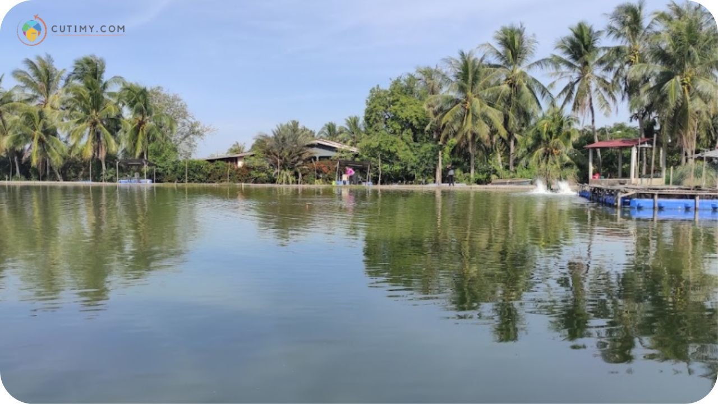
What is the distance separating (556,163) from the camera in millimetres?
36469

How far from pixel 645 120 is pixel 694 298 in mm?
32494

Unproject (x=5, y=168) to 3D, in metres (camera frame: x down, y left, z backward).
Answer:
(-2.90, 30.22, -48.88)

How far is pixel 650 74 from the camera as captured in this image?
97.2 ft

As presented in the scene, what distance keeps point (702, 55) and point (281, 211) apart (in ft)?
68.8

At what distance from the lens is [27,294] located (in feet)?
24.0

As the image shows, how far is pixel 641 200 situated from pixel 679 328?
56.2 feet

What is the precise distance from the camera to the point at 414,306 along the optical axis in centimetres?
699

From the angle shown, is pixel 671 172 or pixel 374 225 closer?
pixel 374 225

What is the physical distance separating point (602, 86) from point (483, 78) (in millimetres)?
7495

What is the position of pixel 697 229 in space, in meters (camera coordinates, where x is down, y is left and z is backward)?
(0.73, -9.10, -15.38)

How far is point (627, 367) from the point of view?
5.10 m

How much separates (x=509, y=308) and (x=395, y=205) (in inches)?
636

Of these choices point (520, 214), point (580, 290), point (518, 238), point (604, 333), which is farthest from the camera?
point (520, 214)

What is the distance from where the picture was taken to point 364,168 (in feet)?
140

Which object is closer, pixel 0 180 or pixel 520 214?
pixel 520 214

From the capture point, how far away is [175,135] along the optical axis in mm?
53938

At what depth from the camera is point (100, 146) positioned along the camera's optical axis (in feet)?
145

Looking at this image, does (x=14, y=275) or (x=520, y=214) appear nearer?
(x=14, y=275)

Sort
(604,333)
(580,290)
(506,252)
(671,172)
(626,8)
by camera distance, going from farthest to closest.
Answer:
1. (626,8)
2. (671,172)
3. (506,252)
4. (580,290)
5. (604,333)

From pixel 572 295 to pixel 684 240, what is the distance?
7020 millimetres

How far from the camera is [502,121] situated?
3953 cm

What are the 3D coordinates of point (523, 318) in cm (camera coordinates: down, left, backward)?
(132, -187, -651)
